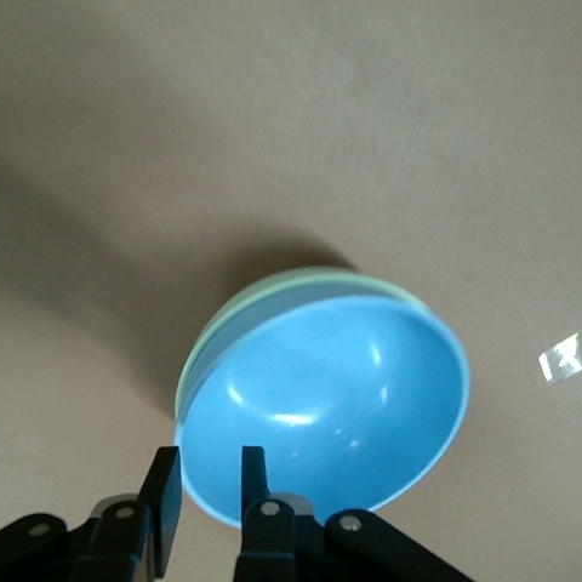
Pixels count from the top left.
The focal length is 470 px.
Prompt: Determine the vertical component, in the gripper camera image, of the blue bowl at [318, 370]'s offset from the gripper's pointing line. I need it in cm. Use a full sentence.
Response: In the end effector frame, the vertical misalignment between the approach axis and the blue bowl is 1.4 cm up.

Prompt: Tell me how much farther the gripper must advance to line up with the blue bowl. I need it in cm. Use a full sentence.
Response: The forward distance from the fingertips along the tool axis to the blue bowl is 9.3 cm.

Prompt: What left-right shift would put the TCP in line with the blue bowl (cm)? Use a full sentence.
Response: To line the gripper up with the blue bowl, it needs to move 5.3 cm right.

